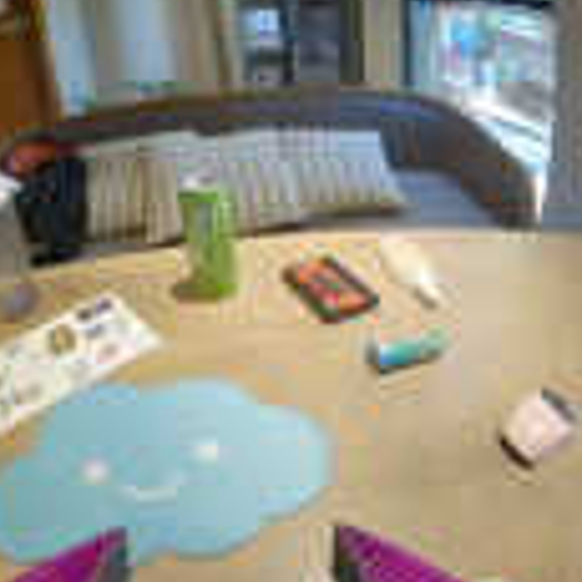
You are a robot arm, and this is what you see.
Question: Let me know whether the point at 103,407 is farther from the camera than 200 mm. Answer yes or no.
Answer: yes

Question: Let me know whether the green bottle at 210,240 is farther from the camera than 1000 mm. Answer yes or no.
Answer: no

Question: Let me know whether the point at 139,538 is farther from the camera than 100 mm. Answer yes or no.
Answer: yes

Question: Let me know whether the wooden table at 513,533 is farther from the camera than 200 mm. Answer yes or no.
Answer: yes

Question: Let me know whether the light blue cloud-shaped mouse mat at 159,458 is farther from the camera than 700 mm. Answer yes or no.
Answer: no

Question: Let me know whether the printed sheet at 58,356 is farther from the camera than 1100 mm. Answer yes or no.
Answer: no

